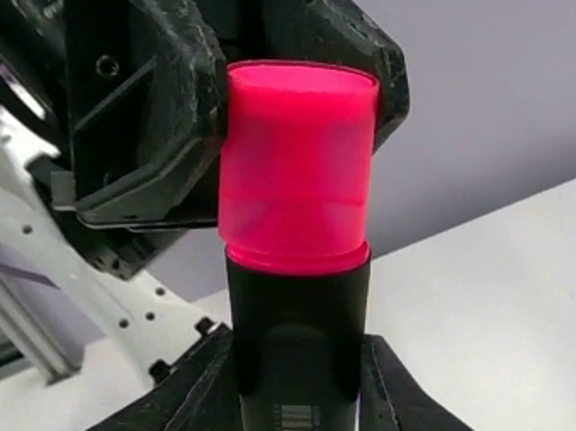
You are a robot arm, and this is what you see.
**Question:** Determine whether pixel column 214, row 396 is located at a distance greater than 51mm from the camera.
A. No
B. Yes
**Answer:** B. Yes

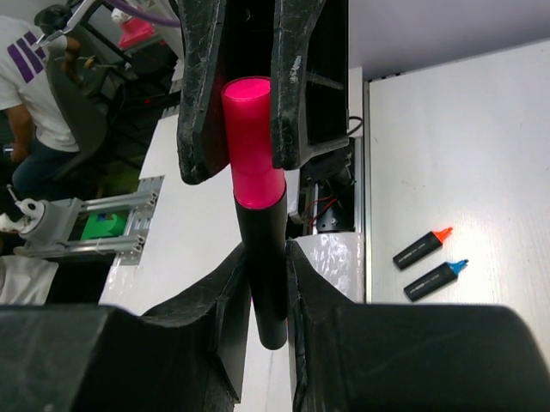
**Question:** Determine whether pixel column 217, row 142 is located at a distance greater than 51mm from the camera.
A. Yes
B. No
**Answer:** A. Yes

